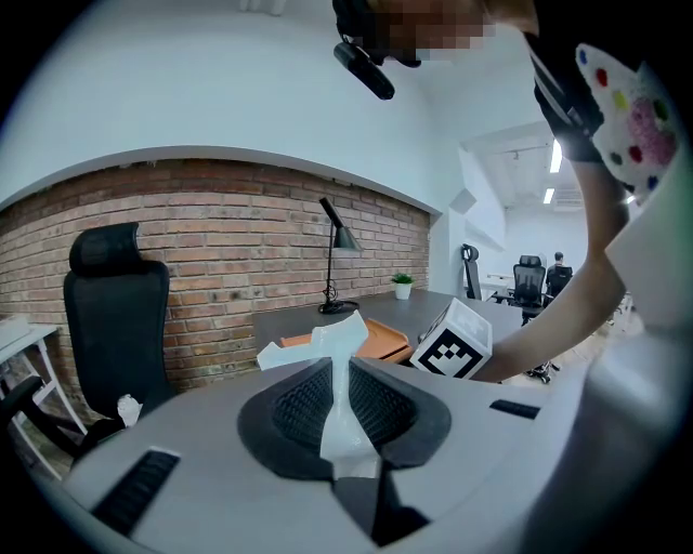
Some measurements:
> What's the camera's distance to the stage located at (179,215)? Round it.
Can't see any stage
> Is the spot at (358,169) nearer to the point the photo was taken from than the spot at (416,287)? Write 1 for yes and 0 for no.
1
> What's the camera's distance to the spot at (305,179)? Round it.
~0.76m
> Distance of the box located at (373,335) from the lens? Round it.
~0.37m
